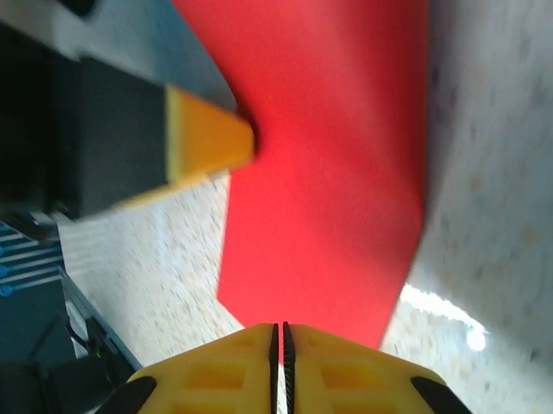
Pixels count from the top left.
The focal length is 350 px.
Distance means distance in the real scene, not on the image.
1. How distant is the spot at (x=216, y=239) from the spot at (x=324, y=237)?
About 79 millimetres.
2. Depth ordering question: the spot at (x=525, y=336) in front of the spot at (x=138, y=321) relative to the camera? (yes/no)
Yes.
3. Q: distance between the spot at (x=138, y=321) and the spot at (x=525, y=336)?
About 319 millimetres.
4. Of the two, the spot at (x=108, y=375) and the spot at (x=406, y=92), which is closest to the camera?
The spot at (x=406, y=92).
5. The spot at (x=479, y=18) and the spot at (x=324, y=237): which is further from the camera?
The spot at (x=324, y=237).
